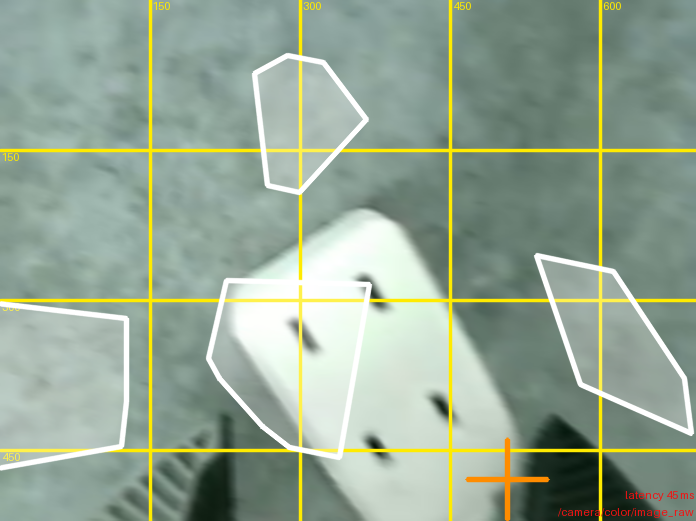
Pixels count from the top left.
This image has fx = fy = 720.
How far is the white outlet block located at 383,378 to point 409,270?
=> ~1.7 cm
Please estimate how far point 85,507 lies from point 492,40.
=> ~10.8 cm
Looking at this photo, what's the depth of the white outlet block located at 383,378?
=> ~11.0 cm
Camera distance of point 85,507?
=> ~12.3 cm
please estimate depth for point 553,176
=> ~13.6 cm
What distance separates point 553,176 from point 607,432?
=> ~5.2 cm
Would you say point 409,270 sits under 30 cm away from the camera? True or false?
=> true
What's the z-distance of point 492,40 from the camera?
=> ~13.0 cm
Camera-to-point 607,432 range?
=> ~14.6 cm
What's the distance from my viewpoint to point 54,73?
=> ~11.3 cm
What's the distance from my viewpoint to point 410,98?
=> ~12.7 cm
